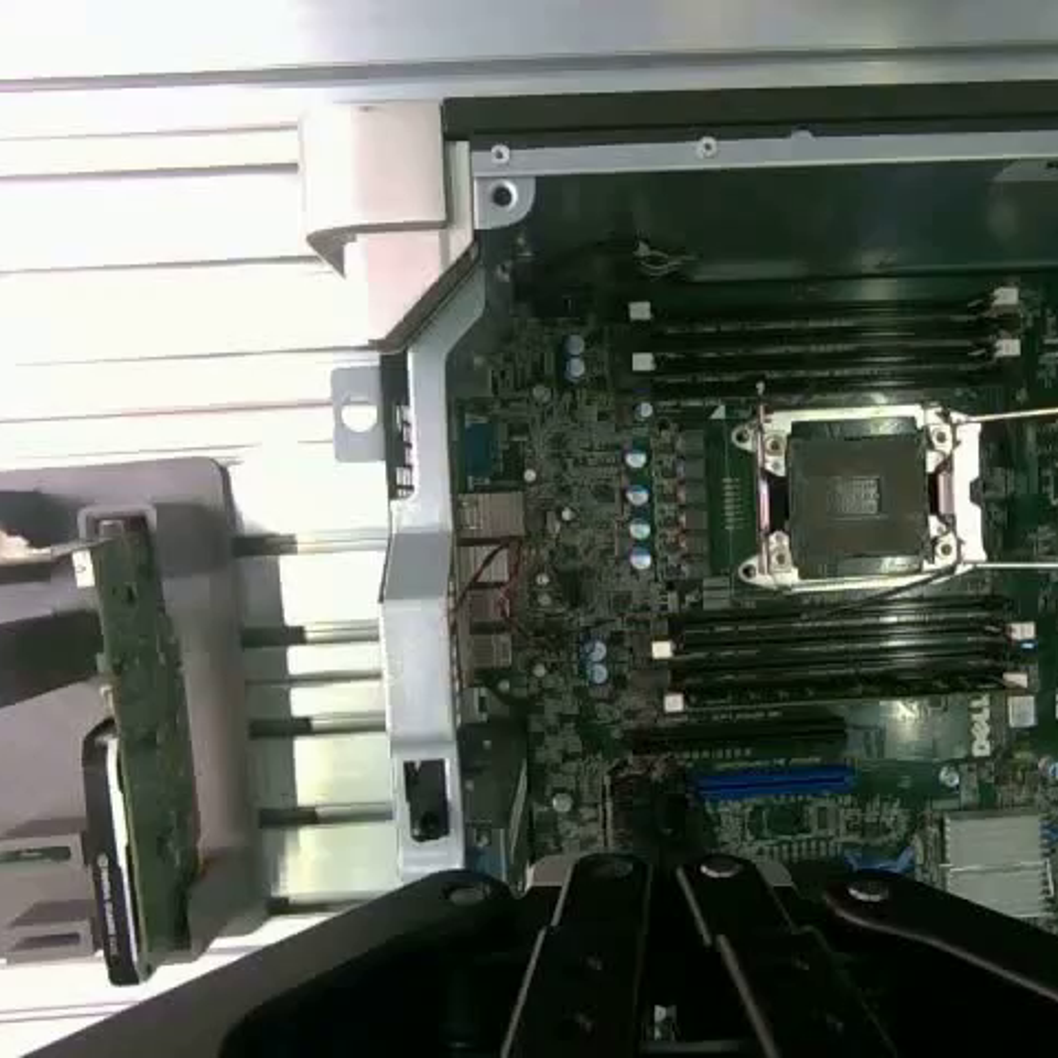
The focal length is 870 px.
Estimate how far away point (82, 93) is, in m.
0.365
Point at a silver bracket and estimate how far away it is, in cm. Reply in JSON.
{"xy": [386, 188], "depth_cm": 20.5}
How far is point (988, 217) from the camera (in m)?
0.279
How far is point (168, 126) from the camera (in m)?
0.366
